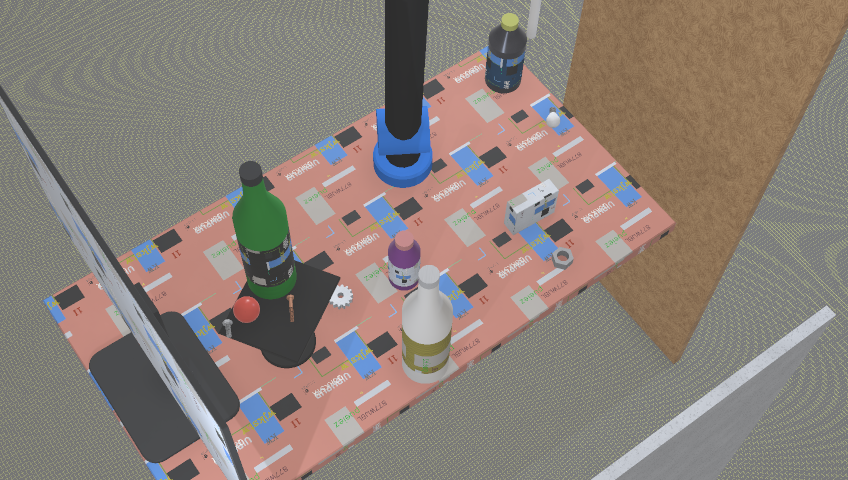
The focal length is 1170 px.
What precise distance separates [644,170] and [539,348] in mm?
598

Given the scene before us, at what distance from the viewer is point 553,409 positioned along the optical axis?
280.6 cm

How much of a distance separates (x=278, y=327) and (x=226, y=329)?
0.08m

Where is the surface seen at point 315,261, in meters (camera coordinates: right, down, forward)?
(-0.184, 0.036, 1.983)

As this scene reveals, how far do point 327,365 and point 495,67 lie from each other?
627 millimetres

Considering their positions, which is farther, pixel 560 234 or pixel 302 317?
pixel 560 234

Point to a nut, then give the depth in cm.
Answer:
(562,253), 199.1 cm

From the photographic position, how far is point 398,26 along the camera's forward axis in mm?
1626

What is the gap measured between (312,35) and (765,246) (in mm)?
1388

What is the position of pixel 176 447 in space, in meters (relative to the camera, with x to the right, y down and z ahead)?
(-0.382, 0.320, 1.805)

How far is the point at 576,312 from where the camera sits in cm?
293.6

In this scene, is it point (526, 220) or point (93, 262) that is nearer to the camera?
point (93, 262)

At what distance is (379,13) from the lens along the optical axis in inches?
134.17

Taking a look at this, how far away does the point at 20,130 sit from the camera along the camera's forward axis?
156.3cm

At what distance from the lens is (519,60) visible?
6.873 feet

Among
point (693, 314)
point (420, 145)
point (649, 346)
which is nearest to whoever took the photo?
point (420, 145)

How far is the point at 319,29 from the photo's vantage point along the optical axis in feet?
11.07

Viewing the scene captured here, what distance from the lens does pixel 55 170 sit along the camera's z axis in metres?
1.49
